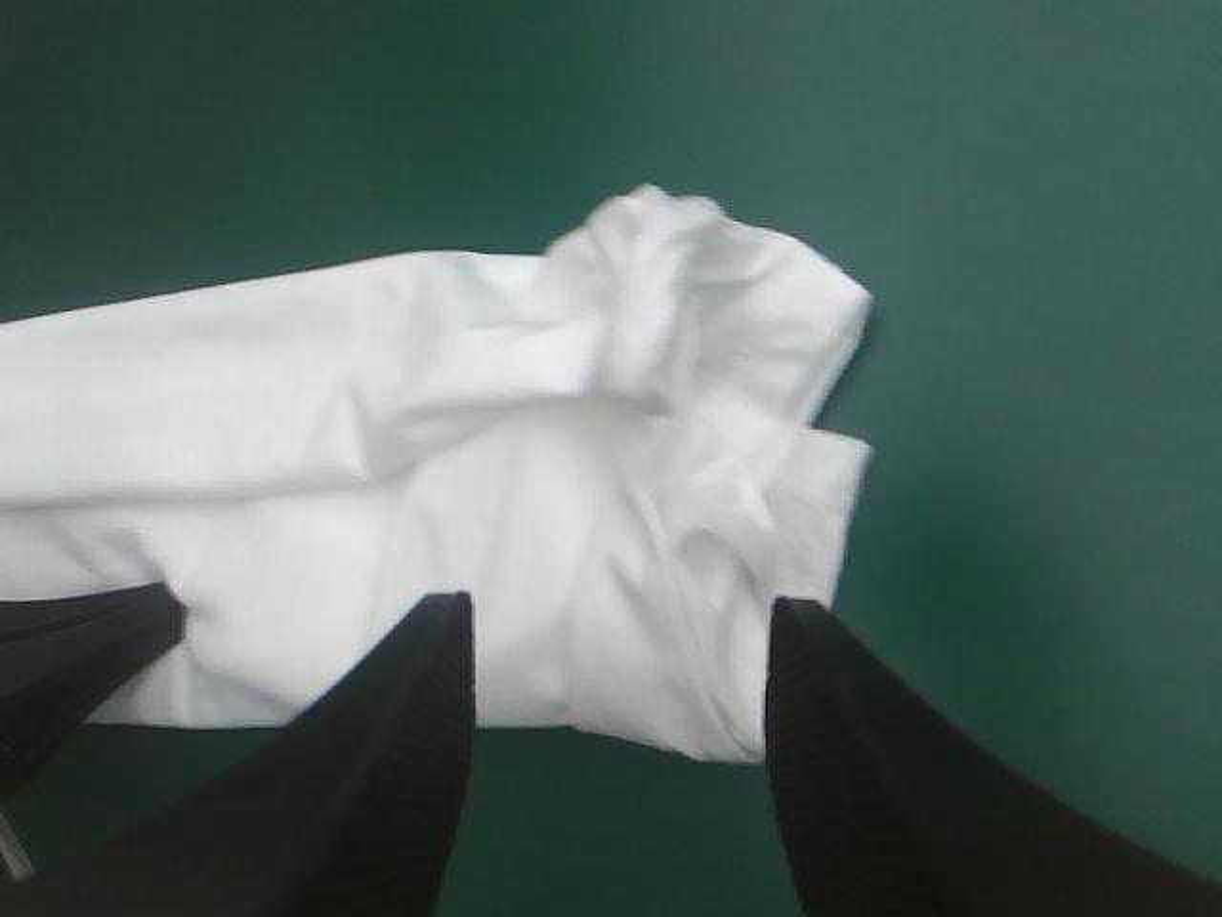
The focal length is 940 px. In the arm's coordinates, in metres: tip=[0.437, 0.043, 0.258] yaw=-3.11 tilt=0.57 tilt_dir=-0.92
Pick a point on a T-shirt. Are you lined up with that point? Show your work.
T-shirt: at (380, 440)
Spot straight below the gripper: (805, 575)
Offset right in the image ~ -0.148 m
Offset up in the image ~ 0.040 m
Image right, in the arm's axes = (cos(yaw), sin(yaw)) = (cos(-3.11), sin(-3.11)) = (-1.000, -0.032)
Image up, in the arm's axes = (-sin(yaw), cos(yaw)) = (0.032, -1.000)
Move = offset right * image right + offset up * image up = -0.148 * (-1.000, -0.032) + 0.040 * (0.032, -1.000) = (0.149, -0.035) m
New position = tip + move = (0.437, 0.043) + (0.149, -0.035) = (0.586, 0.008) m
Length of the move = sqrt(0.149**2 + (-0.035)**2) = 0.153 m
Lined up (within 0.02 m)? 0.153 >= 0.02, so no
